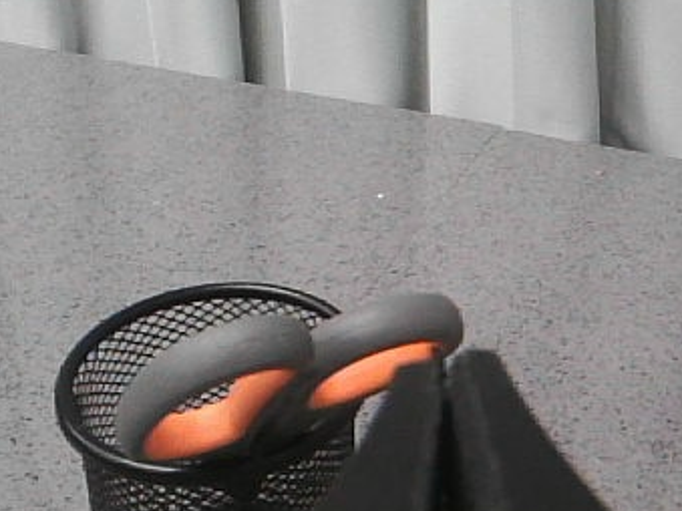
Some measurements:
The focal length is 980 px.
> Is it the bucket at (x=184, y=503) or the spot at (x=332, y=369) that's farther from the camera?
bucket at (x=184, y=503)
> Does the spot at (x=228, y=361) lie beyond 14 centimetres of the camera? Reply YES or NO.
YES
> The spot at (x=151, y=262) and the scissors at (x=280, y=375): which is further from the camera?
spot at (x=151, y=262)
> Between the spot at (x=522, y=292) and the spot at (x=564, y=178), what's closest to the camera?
spot at (x=522, y=292)
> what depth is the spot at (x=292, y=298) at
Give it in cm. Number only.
32.8
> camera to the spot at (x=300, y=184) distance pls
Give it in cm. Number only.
62.6
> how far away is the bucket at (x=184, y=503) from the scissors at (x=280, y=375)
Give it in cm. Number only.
7.2
